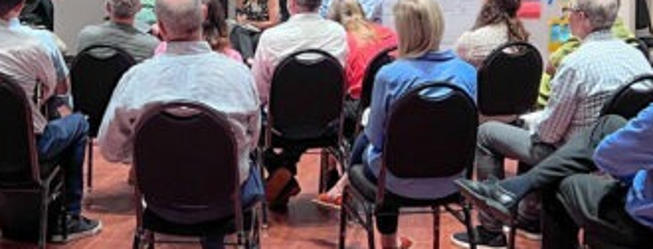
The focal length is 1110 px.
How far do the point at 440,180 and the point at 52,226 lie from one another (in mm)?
1696

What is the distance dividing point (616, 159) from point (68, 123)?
2.14 m

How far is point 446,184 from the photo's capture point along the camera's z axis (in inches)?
158

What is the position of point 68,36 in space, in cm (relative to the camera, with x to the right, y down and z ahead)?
(-239, -81, 1009)

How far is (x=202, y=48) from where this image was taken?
374cm

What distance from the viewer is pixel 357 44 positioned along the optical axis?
529 cm

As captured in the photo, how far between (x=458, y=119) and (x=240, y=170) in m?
0.81

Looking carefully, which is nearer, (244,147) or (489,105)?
(244,147)

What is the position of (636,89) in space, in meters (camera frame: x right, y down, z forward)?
(1.06, -0.12, 4.00)

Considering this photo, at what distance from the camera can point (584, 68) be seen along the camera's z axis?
414cm

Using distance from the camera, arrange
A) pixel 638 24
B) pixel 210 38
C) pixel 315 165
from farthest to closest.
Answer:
1. pixel 638 24
2. pixel 315 165
3. pixel 210 38

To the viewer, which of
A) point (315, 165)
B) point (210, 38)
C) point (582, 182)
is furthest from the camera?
point (315, 165)

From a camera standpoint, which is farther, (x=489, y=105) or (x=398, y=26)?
(x=489, y=105)

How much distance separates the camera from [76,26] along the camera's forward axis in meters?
10.0

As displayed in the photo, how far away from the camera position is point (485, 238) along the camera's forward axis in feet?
15.6

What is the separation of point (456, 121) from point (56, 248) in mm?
1773

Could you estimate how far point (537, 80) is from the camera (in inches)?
206

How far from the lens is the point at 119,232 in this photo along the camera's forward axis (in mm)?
4832

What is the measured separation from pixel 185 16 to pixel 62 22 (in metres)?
6.67

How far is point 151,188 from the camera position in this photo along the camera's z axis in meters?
3.44

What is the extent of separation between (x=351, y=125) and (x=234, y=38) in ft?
8.41

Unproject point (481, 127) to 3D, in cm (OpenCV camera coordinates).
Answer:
(65, 1, 478)

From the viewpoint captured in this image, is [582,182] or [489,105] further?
[489,105]
